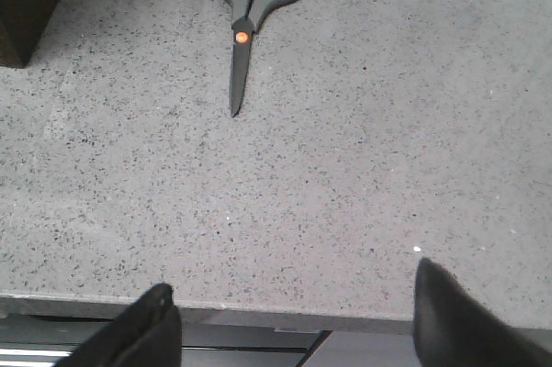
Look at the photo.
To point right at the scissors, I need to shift 4.1cm left and 8.4cm up.
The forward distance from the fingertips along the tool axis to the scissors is 34.5cm.
